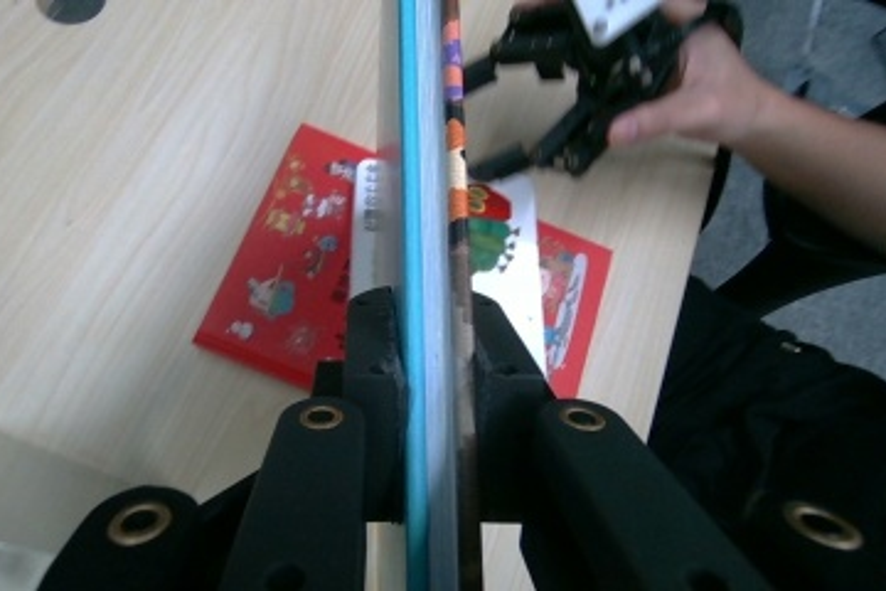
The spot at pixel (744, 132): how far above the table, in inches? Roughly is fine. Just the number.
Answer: 3
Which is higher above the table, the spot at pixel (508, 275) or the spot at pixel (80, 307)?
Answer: spot at pixel (508, 275)
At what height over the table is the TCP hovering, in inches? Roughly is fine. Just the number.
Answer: 10
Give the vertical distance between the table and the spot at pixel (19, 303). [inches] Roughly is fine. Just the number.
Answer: 0
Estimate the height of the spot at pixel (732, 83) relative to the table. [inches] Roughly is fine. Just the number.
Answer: 4
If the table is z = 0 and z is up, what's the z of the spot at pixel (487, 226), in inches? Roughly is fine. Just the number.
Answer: 1
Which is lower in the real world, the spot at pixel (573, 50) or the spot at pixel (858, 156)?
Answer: spot at pixel (858, 156)
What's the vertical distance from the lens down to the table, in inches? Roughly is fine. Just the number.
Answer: 14
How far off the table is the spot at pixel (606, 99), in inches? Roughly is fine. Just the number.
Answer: 4
